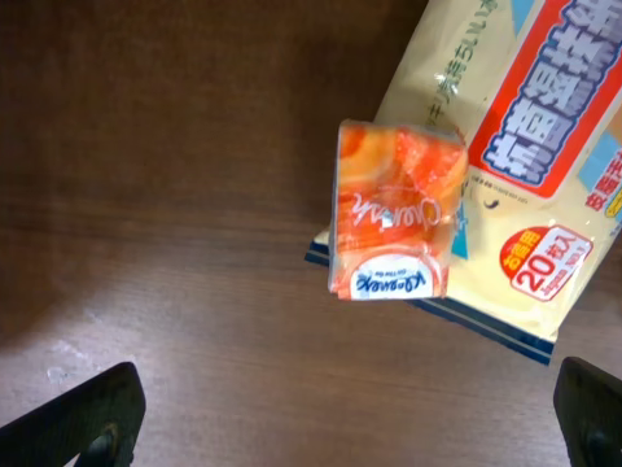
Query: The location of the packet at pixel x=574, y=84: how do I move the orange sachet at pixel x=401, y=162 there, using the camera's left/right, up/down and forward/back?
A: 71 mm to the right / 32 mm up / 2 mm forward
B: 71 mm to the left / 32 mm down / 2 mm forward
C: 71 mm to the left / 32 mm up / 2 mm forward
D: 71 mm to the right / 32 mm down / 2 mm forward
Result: A: 71 mm to the right / 32 mm up / 2 mm forward
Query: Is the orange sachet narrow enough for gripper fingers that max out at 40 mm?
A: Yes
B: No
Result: B: No
